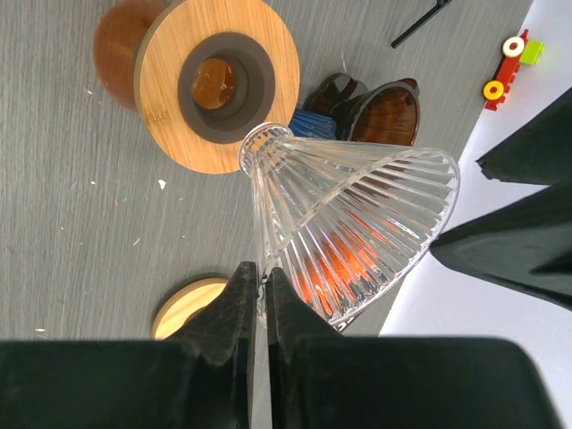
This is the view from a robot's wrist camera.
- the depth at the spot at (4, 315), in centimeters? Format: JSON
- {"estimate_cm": 33.7}
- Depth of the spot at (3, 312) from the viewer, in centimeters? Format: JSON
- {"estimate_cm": 33.5}
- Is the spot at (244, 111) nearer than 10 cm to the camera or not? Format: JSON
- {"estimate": false}
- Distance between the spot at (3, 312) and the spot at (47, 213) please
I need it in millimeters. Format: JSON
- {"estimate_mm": 104}
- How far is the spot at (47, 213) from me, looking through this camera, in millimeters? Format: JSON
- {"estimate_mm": 322}
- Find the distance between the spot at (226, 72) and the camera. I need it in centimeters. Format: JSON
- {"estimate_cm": 23.2}
